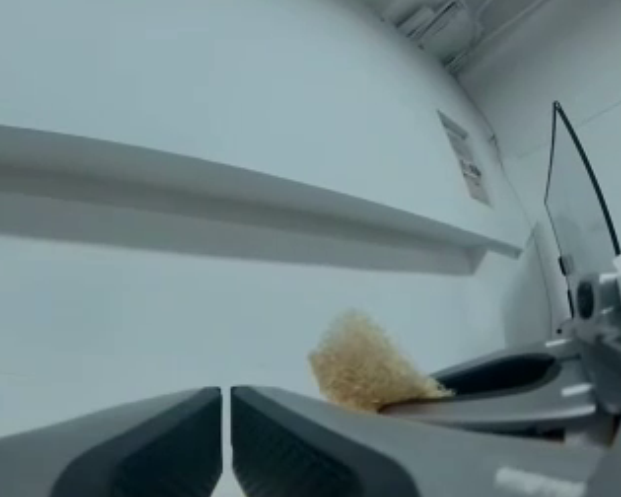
1. Tell me how much more distant point (166, 340) is than point (357, 340). Reply in plain English.
It's 367 mm farther away.
2. Tell me the distance from the viewpoint to point (68, 113). Reply in plain English.
I'd say 380 mm.
3. Out of point (476, 243) and point (68, 346), which one is the farther away? Reply in plain English.
My answer is point (476, 243).
4. Please report the distance between the lens and point (154, 336). Reply in plain English.
It's about 518 mm away.
5. depth from camera for point (81, 150)
Reply in plain English.
Roughly 428 mm from the viewpoint.
6. Give an estimate of the distance between point (166, 340) and point (154, 336). Reply in plain English.
approx 26 mm
7. What's the length of the vector from point (68, 113) to point (357, 340)? Reply in plain English.
They're about 577 mm apart.
